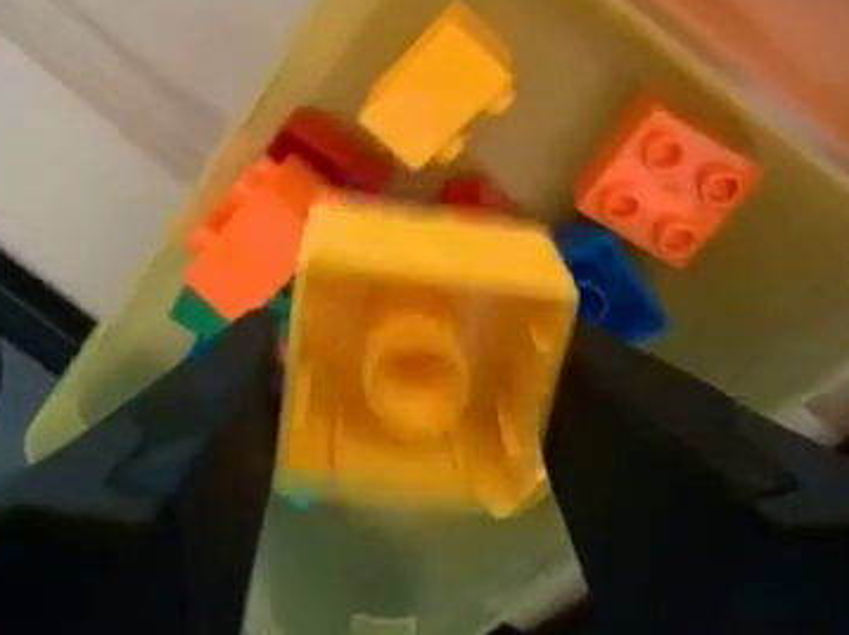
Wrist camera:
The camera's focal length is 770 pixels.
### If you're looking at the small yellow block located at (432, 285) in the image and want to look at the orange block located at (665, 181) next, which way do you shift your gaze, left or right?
Right

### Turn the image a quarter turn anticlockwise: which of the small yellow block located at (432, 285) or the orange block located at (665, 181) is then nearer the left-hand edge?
The orange block

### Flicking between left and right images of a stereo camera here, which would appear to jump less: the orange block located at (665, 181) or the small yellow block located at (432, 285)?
The orange block

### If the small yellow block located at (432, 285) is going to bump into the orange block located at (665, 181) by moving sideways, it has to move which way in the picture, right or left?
Right

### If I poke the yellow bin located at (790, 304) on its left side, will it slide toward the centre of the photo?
No

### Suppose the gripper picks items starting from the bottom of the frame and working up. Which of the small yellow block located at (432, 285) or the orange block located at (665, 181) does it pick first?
The small yellow block

